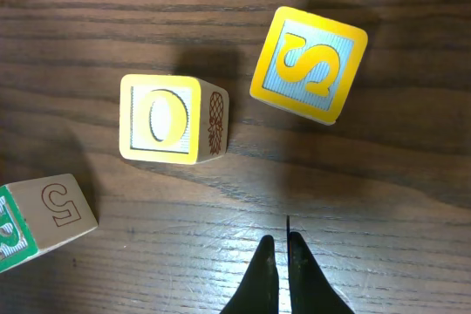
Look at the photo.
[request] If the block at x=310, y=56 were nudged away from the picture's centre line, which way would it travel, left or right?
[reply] right
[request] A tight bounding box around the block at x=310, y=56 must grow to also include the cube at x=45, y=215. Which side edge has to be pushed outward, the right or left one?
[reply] left
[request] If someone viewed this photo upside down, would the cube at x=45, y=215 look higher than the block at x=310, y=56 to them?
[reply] yes
